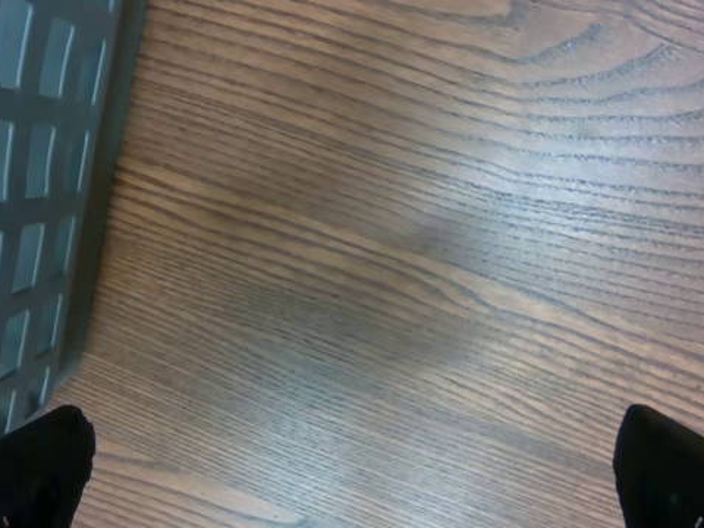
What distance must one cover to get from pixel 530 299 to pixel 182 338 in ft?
0.60

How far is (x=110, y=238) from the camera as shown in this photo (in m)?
0.25

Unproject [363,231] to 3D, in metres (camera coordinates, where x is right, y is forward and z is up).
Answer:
(0.005, 0.236, 0.016)

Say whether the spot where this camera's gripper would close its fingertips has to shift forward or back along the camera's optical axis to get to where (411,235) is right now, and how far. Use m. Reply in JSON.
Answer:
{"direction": "forward", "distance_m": 0.139}

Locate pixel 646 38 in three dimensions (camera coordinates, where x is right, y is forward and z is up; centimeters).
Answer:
(12.9, 20.9, 9.9)

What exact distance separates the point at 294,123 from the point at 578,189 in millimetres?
138

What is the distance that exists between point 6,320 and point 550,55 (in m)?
0.25

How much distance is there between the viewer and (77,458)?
0.303ft

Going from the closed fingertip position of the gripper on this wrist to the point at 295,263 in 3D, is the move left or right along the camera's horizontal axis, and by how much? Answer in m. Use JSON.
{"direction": "left", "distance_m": 0.026}

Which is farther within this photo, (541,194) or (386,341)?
(386,341)

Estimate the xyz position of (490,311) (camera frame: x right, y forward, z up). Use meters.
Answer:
(0.069, 0.237, -0.024)

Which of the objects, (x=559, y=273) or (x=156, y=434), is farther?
(x=156, y=434)

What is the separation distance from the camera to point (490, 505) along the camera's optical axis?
0.837ft

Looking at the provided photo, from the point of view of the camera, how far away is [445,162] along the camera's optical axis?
0.23 m

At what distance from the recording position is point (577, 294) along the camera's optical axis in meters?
0.23

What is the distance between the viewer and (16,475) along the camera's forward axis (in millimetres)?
78

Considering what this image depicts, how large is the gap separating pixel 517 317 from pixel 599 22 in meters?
0.14

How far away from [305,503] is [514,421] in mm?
124

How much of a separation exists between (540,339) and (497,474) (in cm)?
7.7

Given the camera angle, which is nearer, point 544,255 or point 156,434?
point 544,255

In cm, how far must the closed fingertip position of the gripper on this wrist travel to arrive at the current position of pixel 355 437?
17.2

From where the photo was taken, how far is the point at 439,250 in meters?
0.23

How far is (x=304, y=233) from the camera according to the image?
24.0 cm

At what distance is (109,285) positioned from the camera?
0.838 feet

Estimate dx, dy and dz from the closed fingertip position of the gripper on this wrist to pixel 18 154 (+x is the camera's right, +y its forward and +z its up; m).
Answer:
(-0.107, 0.058, 0.070)
